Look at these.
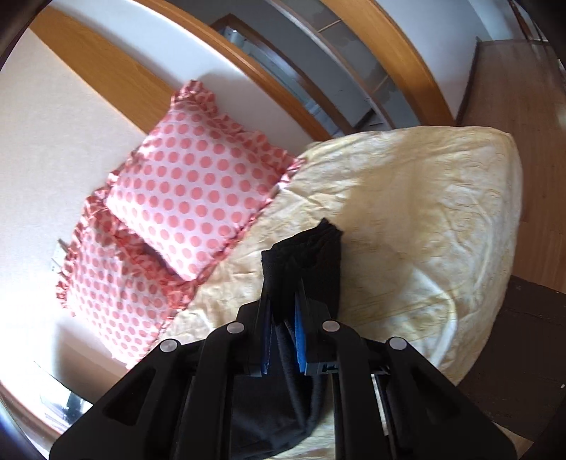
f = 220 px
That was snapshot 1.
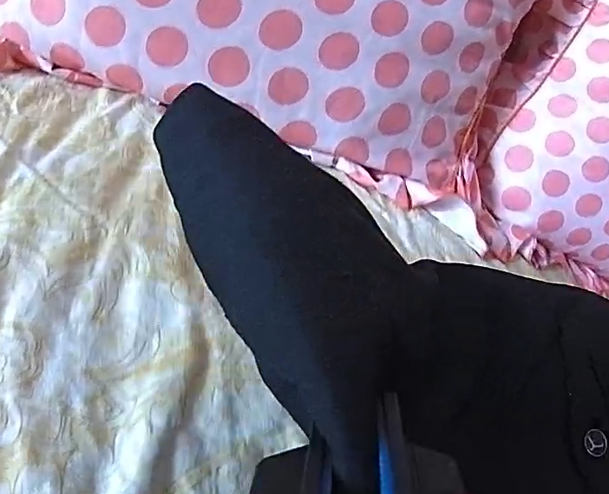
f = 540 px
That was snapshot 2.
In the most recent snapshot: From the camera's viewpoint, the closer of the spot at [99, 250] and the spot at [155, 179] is the spot at [99, 250].
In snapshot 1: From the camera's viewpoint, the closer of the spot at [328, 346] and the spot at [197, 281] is the spot at [328, 346].
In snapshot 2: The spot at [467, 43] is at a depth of 38.7 cm.
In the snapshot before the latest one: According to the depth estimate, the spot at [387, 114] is 120.2 cm from the camera.
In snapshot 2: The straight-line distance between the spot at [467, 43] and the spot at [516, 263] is 20.6 cm.
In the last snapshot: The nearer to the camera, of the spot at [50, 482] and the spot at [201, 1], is the spot at [50, 482].
